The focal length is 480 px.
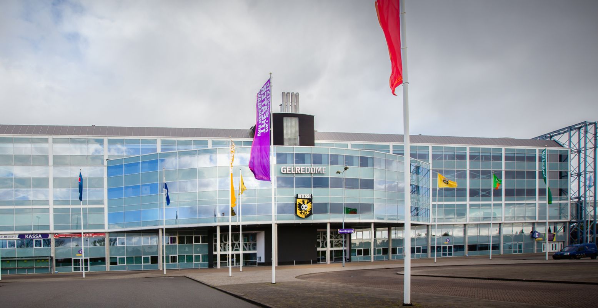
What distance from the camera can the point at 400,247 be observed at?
72.5 m

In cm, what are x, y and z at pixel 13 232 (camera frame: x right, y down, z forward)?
(-3586, 983, 6044)

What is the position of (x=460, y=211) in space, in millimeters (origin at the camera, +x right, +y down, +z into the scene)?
(25566, 9061, 76312)

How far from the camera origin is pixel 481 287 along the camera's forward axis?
79.4 ft

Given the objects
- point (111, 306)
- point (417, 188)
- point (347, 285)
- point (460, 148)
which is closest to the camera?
point (111, 306)

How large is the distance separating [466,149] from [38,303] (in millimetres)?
68386

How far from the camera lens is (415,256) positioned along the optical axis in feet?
239

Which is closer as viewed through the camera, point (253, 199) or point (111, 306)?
point (111, 306)

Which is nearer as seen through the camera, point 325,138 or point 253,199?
point 253,199

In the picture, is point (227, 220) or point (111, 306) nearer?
point (111, 306)

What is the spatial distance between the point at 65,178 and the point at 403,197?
4389cm

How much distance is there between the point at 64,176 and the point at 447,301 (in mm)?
57221

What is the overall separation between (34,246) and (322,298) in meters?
53.8

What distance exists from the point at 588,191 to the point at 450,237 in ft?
83.2

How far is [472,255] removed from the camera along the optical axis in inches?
3007

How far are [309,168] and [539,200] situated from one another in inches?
1801

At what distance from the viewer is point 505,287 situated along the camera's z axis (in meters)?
23.6

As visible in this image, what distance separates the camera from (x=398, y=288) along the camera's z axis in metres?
25.4

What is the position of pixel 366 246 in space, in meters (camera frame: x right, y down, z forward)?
(9.72, 13.22, 69.06)

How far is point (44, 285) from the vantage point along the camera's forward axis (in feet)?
115

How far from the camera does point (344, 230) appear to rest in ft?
173

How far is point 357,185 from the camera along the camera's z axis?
2239 inches

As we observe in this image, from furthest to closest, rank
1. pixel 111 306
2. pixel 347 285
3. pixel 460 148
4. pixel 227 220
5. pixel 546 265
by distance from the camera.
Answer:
1. pixel 460 148
2. pixel 227 220
3. pixel 546 265
4. pixel 347 285
5. pixel 111 306
